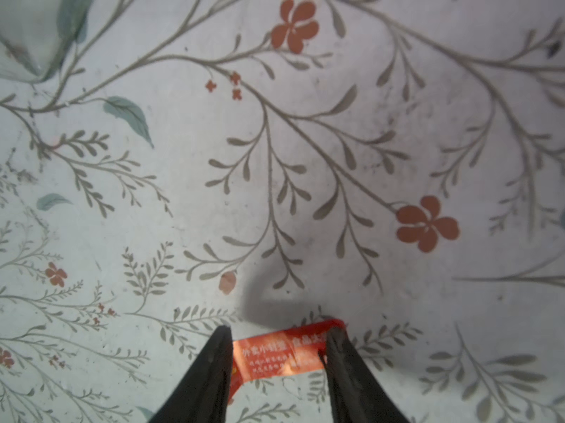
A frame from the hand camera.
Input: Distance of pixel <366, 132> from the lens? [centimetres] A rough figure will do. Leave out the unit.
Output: 8
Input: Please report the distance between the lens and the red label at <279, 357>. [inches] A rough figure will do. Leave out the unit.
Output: 4
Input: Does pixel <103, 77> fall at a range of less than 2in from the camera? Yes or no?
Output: No.
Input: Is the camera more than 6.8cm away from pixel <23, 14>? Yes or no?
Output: Yes.
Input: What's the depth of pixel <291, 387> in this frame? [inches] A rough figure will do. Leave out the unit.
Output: 4
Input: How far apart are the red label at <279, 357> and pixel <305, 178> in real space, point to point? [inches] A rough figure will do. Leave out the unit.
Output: 3
